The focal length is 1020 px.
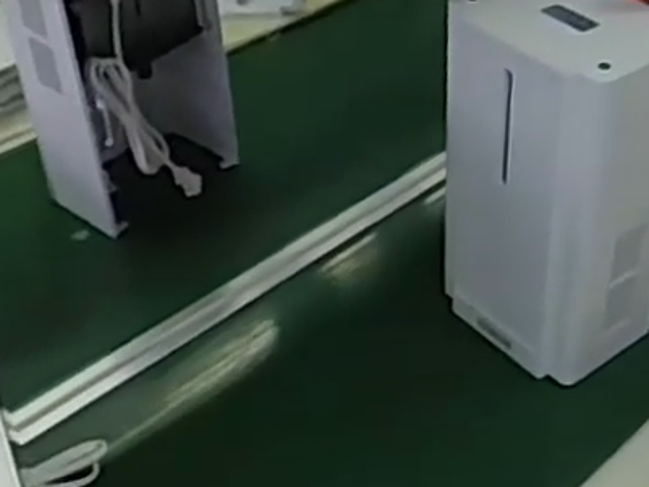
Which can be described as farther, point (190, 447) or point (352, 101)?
point (352, 101)

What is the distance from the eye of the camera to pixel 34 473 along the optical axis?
0.928 meters

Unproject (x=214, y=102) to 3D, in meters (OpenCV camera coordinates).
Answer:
(-0.129, -0.169, 1.248)

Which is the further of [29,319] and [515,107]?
[29,319]

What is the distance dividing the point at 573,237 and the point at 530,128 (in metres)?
0.103

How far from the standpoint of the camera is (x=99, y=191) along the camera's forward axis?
118.5 centimetres

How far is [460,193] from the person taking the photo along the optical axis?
98.7 centimetres

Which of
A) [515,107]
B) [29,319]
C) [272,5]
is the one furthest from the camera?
[272,5]

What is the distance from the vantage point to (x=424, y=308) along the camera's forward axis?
3.534 feet

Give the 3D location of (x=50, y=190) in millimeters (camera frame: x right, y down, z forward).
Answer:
(-316, -63, 1246)

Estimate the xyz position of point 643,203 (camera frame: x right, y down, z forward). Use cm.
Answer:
(29.0, -3.7, 90.2)

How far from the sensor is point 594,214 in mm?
863

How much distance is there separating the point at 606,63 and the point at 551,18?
8.7cm

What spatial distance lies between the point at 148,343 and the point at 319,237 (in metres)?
0.214

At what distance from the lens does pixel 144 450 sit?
0.944 m

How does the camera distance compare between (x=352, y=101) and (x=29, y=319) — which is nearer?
(x=29, y=319)

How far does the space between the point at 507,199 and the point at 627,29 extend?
19.2 centimetres

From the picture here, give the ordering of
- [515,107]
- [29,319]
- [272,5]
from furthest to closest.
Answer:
[272,5], [29,319], [515,107]

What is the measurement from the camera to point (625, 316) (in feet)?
3.239

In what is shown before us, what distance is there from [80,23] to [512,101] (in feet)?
1.534

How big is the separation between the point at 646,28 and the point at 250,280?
0.518 metres

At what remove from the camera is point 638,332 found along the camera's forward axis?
3.315ft

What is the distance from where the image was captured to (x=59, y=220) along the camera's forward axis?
124.8cm
